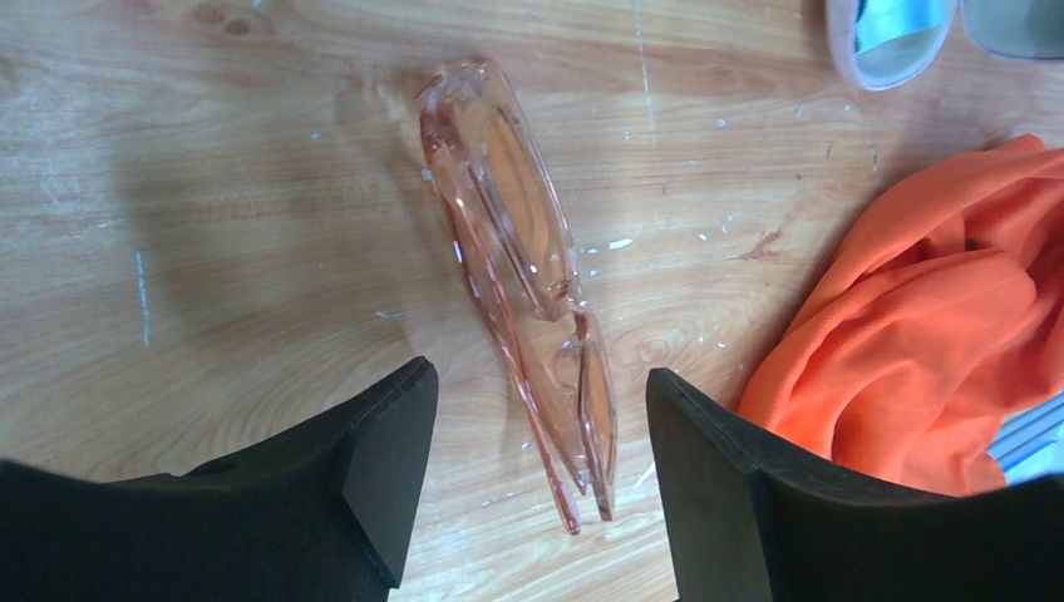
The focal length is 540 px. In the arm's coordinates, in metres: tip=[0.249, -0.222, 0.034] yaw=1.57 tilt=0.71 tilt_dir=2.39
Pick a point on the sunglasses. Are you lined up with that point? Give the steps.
Sunglasses: at (520, 270)
Going straight down, the gripper lands at: (510, 349)
Error right in the picture ≈ -0.002 m
Error up in the picture ≈ 0.028 m
Picture right, in the arm's axes = (cos(yaw), sin(yaw)) = (cos(1.57), sin(1.57)) = (0.001, 1.000)
Picture up, in the arm's axes = (-sin(yaw), cos(yaw)) = (-1.000, 0.001)
Move = error right · picture right + error up · picture up = -0.002 · (0.001, 1.000) + 0.028 · (-1.000, 0.001) = (-0.028, -0.002) m
Goal = tip + move = (0.249, -0.222) + (-0.028, -0.002) = (0.221, -0.224) m
Length of the move = √((-0.028)² + (-0.002)²) = 0.028 m
Lined up (within 0.02 m)? 0.028 ≥ 0.02, so no
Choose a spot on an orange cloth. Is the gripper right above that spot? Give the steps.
Orange cloth: at (929, 326)
Going straight down, the gripper lands at: (510, 349)
Error right in the picture ≈ 0.190 m
Error up in the picture ≈ -0.020 m (as if seen from straight overhead; perspective puts the point's pixel above the landing spot)
Picture right, in the arm's axes = (cos(yaw), sin(yaw)) = (cos(1.57), sin(1.57)) = (0.001, 1.000)
Picture up, in the arm's axes = (-sin(yaw), cos(yaw)) = (-1.000, 0.001)
Move = error right · picture right + error up · picture up = 0.190 · (0.001, 1.000) + (-0.020) · (-1.000, 0.001) = (0.020, 0.190) m
Goal = tip + move = (0.249, -0.222) + (0.020, 0.190) = (0.269, -0.032) m
Length of the move = √(0.020² + 0.190²) = 0.191 m
Lined up (within 0.02 m)? 0.191 ≥ 0.02, so no
